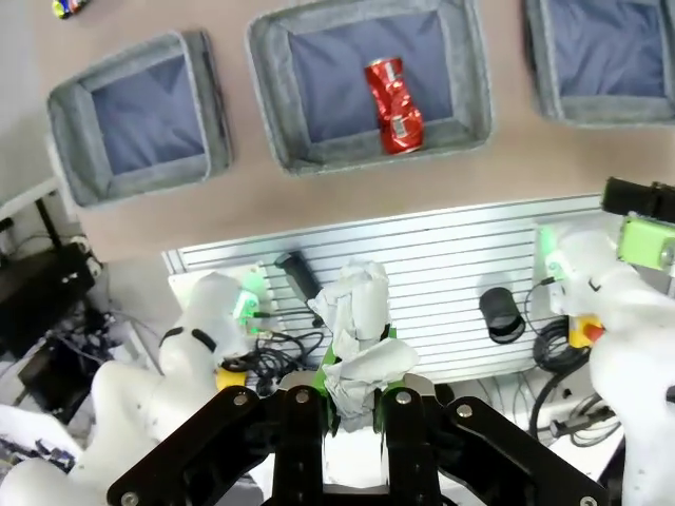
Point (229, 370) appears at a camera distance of ninety-four centimetres.
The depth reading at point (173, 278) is eighty-five centimetres.
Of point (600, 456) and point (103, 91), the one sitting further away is point (600, 456).
